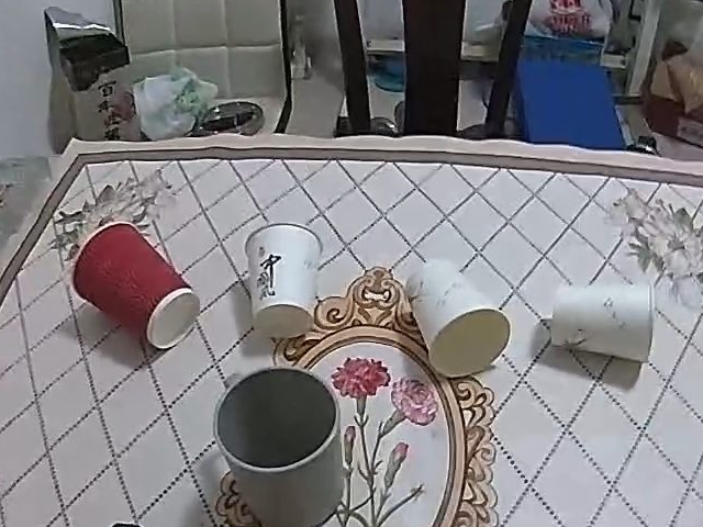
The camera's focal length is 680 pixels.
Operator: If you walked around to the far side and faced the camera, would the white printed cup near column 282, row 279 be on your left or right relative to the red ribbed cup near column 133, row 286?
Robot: left
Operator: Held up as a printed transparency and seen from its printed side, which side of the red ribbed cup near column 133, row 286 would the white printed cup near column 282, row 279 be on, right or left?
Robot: right
